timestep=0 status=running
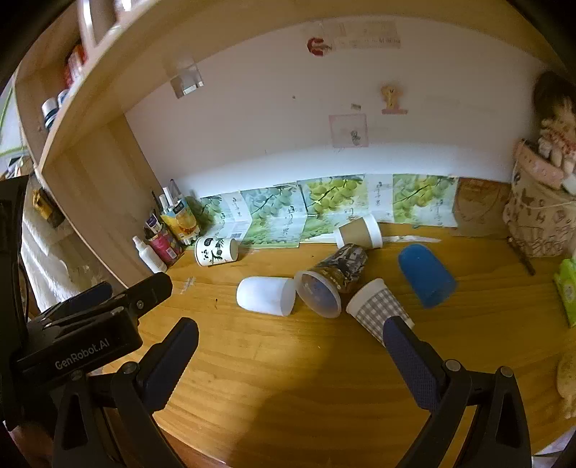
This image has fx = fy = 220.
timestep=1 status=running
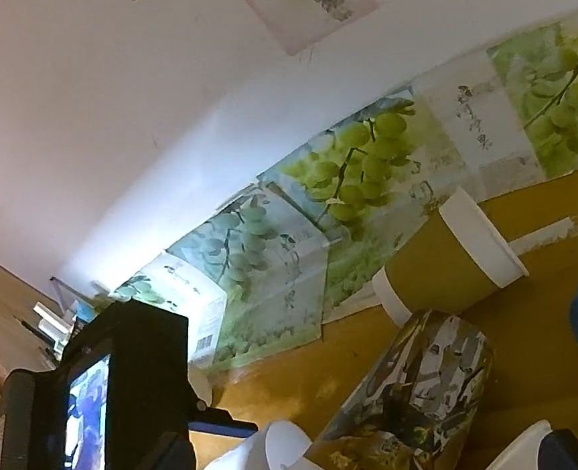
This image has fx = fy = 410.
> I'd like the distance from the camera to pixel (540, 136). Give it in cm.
28.4 cm
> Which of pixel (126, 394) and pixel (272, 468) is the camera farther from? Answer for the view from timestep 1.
pixel (272, 468)
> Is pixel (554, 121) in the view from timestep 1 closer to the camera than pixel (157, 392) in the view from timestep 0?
no
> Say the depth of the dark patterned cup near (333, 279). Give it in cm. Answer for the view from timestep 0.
31.1 cm
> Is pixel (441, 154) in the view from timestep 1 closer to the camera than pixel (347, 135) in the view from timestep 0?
yes
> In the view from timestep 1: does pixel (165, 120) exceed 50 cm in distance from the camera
no
